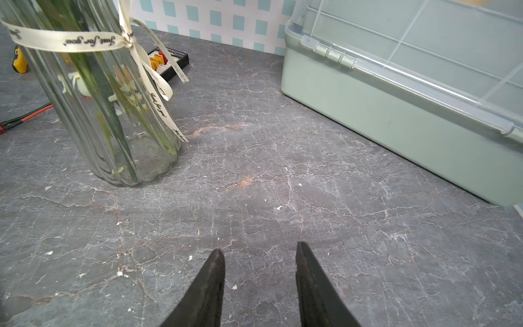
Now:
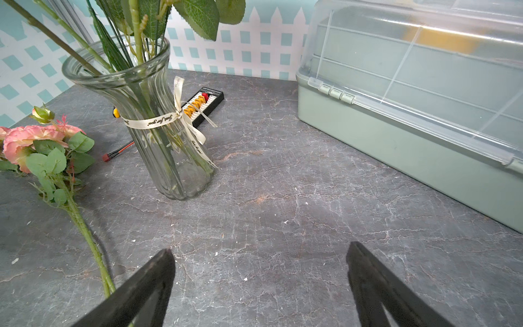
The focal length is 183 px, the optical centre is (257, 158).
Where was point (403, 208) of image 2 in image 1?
[395, 185]
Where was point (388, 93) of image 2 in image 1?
[393, 56]
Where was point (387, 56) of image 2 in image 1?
[398, 10]
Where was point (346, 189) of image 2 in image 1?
[339, 168]
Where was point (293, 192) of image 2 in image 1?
[284, 172]
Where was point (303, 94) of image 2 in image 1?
[291, 60]
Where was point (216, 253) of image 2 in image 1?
[189, 257]
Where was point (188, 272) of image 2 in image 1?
[148, 291]
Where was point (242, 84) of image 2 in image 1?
[211, 50]
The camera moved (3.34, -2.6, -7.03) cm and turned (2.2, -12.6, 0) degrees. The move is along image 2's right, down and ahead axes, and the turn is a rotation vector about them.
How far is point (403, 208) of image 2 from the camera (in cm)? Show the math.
In image 1: (395, 185)
Lens distortion: small
Without the rotation = (395, 185) rotated by (-2.2, 12.6, 0) degrees = (474, 199)
Shift in x = 474 - 403 = 71 px
Pixels from centre = 474 - 257 = 217 px
Depth = (focal length * move right - pixels from centre * move ahead) / shift = (183 * 3.34 - 217 * (-7.03)) / 71 = (611.22 - (-1525.51)) / 71 = 2136.73 / 71 = 30.1 cm
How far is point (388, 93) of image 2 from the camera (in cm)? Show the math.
In image 1: (393, 56)
Lens distortion: small, but non-square pixels can throw off triangulation
Depth ≈ 27.3 cm
